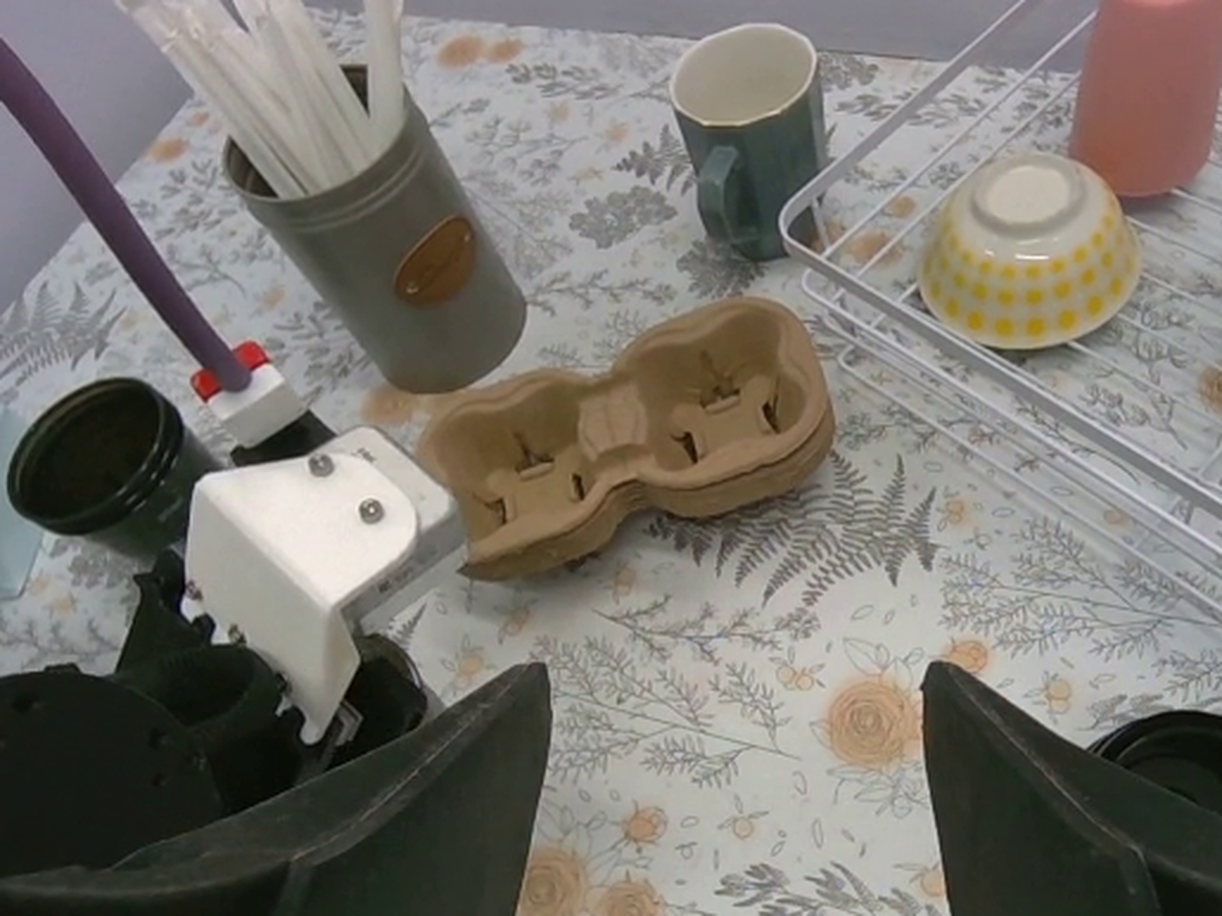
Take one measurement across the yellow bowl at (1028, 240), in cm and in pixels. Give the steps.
Physical size ≈ 11.0 cm
Opposite edges: (942, 210), (1126, 302)
Size in the image = √((1126 − 942)² + (302 − 210)²) = 206 px
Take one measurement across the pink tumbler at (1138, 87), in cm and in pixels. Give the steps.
Physical size ≈ 7.2 cm
Opposite edges: (1080, 77), (1218, 101)
Size in the image = √((1218 − 1080)² + (101 − 77)²) = 140 px
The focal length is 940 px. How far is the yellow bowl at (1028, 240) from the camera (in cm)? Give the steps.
Depth = focal length × physical size / size in the image = 940 × 11.0 / 206 = 50.2 cm
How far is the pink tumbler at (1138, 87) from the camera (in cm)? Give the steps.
Depth = focal length × physical size / size in the image = 940 × 7.2 / 140 = 48.3 cm
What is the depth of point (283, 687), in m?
0.237
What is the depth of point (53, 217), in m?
0.768
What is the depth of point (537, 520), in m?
0.452
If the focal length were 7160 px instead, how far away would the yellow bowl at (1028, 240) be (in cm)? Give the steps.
Depth = focal length × physical size / size in the image = 7160 × 11.0 / 206 = 382.3 cm
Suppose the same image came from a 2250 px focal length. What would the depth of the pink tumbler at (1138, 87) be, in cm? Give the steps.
Depth = focal length × physical size / size in the image = 2250 × 7.2 / 140 = 115.7 cm
